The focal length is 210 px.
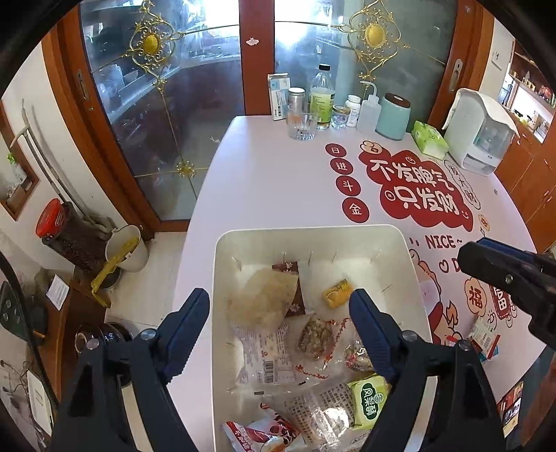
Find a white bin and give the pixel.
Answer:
(306, 230)

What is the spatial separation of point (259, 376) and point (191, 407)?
12.0cm

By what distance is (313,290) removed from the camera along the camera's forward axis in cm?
29.7

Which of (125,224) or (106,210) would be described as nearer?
(106,210)

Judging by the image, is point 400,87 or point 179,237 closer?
point 400,87

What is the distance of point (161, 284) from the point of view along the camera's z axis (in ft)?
3.394

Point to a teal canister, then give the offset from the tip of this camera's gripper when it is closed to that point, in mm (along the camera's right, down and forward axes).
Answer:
(393, 116), offset (352, -392, 368)

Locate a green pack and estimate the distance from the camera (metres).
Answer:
[370, 400], 0.160 metres

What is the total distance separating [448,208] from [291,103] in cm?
50.1

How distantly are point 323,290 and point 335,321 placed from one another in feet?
0.164

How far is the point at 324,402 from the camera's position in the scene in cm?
17.6

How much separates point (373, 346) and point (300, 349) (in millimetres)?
179

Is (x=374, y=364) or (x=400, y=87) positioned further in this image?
(x=400, y=87)

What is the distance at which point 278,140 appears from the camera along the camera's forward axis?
1.705 feet

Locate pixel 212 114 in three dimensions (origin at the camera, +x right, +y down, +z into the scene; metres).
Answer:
(-0.228, -0.433, 0.651)

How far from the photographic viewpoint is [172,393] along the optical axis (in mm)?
207

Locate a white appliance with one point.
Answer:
(481, 134)

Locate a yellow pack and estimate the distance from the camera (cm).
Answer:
(337, 296), 27.7 cm

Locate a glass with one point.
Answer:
(301, 123)

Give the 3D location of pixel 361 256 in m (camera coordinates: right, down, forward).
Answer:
(0.132, 0.033, 0.316)

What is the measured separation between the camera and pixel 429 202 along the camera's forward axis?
1.351 feet

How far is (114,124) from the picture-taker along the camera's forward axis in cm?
60.5

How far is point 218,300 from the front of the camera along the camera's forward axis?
0.220m
